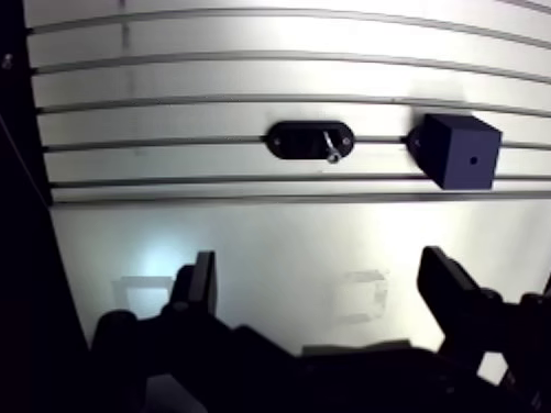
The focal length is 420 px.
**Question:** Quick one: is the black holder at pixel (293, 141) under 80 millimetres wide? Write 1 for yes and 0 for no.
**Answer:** 1

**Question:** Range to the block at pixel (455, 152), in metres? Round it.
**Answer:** 0.43 metres

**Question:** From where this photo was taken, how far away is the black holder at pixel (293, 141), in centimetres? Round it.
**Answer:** 48 centimetres

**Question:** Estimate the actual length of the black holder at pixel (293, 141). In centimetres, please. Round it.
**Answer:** 11 centimetres

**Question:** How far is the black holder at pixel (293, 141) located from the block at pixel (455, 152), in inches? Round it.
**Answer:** 7 inches

